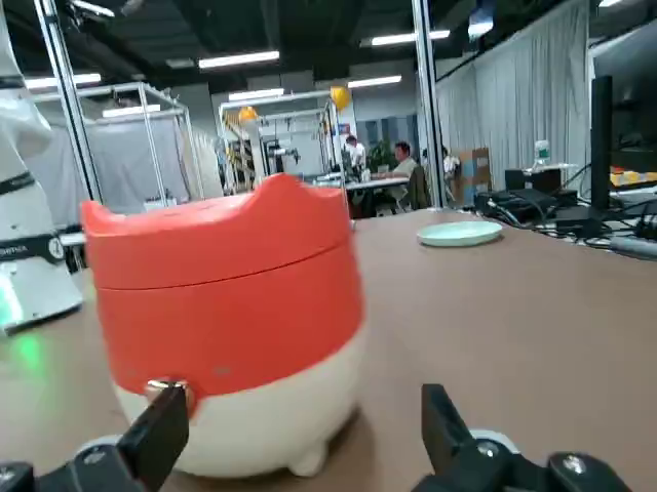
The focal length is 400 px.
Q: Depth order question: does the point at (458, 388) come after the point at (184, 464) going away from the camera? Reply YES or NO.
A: YES
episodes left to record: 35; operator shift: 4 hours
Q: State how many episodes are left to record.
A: There are 35 episodes left to record.
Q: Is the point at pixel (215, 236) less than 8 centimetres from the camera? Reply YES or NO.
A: NO
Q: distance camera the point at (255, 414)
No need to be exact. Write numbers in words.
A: twenty-one centimetres
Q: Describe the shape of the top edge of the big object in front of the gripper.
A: It is mostly rounded, with small pointed bumps like animal ears sticking up.
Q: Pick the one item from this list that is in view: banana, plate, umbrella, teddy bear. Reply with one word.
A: Plate
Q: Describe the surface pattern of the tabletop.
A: The tabletop is a plain brown with no obvious pattern.
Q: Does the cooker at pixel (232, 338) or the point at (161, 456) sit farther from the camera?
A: the cooker at pixel (232, 338)
